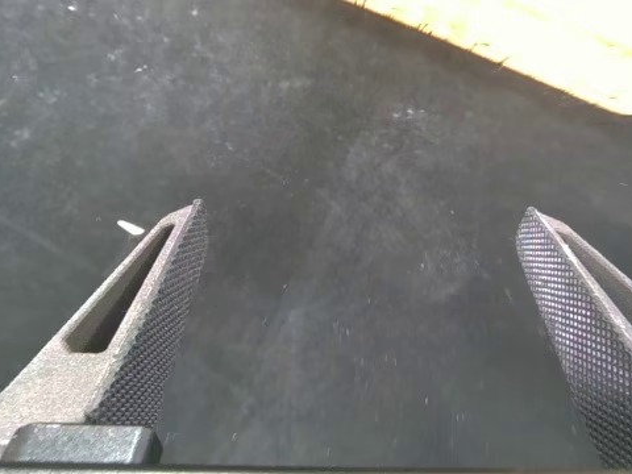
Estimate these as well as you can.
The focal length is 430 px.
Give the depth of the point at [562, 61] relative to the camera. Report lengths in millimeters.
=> 342 millimeters
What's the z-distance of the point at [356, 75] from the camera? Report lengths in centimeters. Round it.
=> 37 centimeters
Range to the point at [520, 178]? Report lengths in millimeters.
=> 334 millimeters
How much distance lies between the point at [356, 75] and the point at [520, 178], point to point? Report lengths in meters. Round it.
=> 0.16 meters
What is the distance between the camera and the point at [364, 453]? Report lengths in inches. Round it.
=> 11 inches
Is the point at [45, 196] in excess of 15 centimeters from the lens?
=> yes
